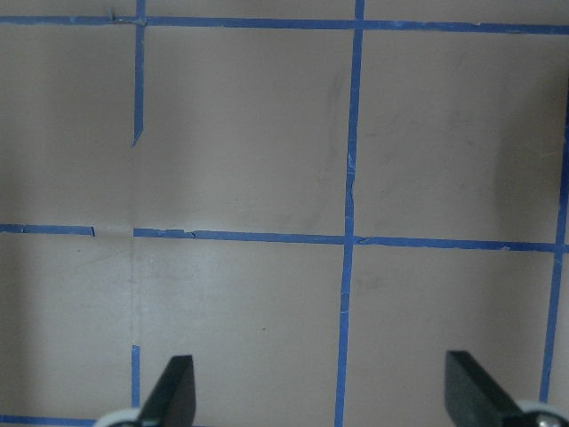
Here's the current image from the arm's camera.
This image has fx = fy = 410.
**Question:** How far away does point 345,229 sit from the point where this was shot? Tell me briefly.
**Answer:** It's 47.0 centimeters away.

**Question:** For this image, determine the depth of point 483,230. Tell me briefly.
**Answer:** Maybe 46.5 centimeters.

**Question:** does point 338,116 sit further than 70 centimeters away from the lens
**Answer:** no

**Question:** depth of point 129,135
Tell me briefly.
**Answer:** Its depth is about 46.9 centimeters.

